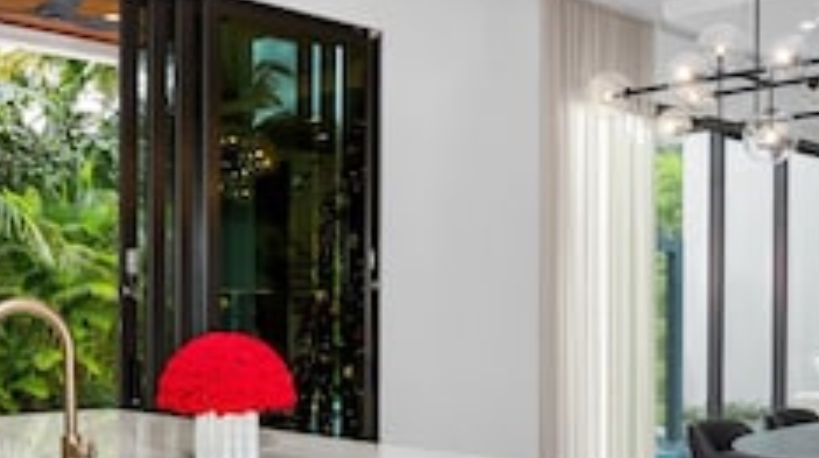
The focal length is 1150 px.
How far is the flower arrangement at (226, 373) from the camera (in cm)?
220.1
